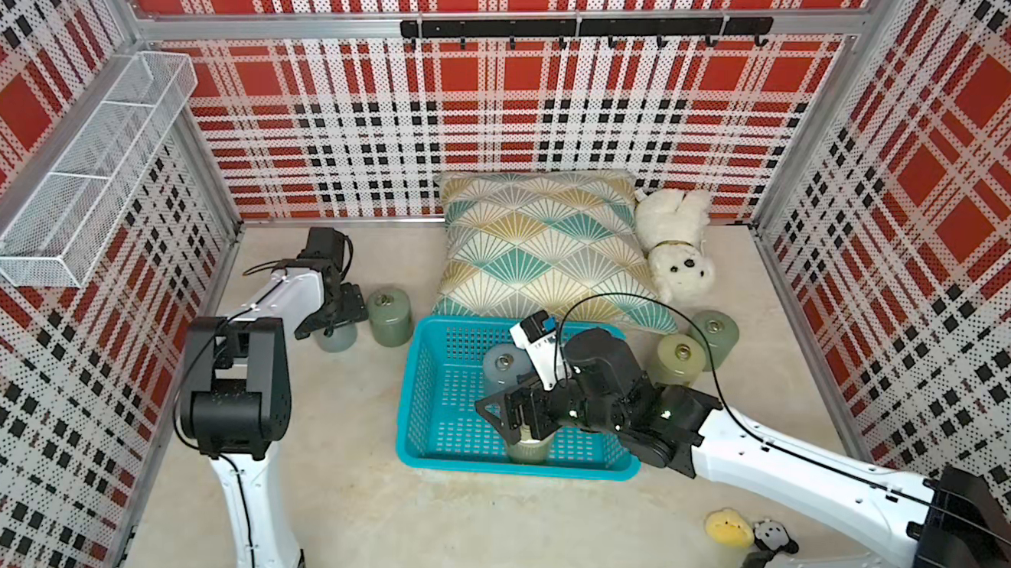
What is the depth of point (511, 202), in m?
1.043
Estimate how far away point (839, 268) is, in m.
1.032
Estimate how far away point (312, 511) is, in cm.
85.6
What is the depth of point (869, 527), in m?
0.443
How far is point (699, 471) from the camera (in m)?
0.550
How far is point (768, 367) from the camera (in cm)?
101.4
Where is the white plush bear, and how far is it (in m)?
(672, 227), 1.103 m
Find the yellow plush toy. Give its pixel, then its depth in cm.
(726, 524), 81.1 cm
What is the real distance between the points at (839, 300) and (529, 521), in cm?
70.1
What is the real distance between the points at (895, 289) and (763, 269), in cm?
27.8
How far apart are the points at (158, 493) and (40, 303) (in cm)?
34.4
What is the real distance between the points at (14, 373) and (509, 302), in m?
0.681
